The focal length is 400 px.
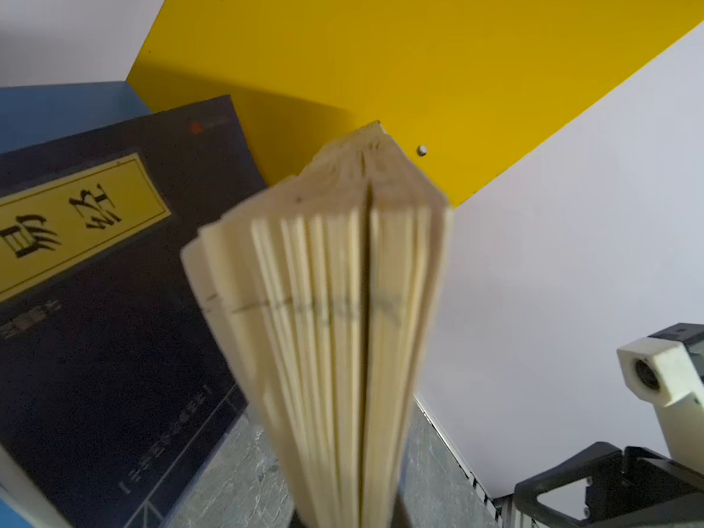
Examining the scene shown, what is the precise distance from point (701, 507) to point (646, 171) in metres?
0.377

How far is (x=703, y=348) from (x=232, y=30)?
29.4 centimetres

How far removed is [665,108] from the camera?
1.452 ft

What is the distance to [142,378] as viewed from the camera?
5.57 inches

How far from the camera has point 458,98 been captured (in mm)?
196

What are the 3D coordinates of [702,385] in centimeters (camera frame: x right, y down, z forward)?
(17.5, 5.7, 20.7)

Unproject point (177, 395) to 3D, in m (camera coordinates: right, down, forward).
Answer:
(-0.067, 0.047, 0.150)

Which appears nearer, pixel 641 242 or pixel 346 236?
pixel 346 236

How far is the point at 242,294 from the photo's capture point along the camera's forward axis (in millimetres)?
67

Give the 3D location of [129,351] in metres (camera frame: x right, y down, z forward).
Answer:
(-0.080, 0.030, 0.140)

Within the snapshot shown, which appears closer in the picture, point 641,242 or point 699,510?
point 699,510

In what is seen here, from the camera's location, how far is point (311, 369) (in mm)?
66

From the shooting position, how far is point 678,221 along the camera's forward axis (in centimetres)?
46.7

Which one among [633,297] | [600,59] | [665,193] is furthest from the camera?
[633,297]

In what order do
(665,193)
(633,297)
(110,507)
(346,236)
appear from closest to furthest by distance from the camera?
1. (346,236)
2. (110,507)
3. (665,193)
4. (633,297)

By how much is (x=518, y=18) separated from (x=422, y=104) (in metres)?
0.051

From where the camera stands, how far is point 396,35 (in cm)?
19.8

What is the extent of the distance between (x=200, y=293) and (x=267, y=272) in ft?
0.048

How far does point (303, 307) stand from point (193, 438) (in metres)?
0.114

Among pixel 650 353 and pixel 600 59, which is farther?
pixel 650 353

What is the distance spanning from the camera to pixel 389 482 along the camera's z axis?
0.066 metres

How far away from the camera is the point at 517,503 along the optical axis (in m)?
0.242

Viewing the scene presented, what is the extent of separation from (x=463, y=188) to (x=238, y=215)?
16.2 centimetres
